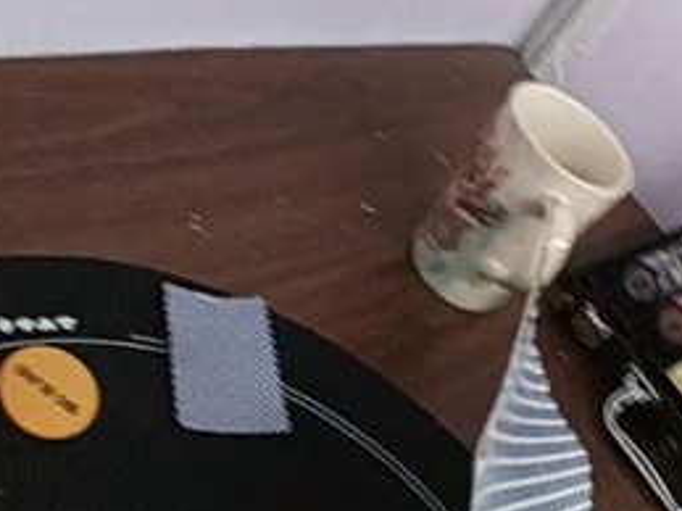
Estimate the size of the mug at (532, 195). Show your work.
True size ~ 15.7 cm
Endpoints: (457, 306), (589, 112)
Apparent size = sqrt((589 - 457)**2 + (306 - 112)**2) = 235 px
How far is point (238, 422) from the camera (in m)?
0.422
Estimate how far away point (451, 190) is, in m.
0.579
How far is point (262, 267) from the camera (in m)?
0.517
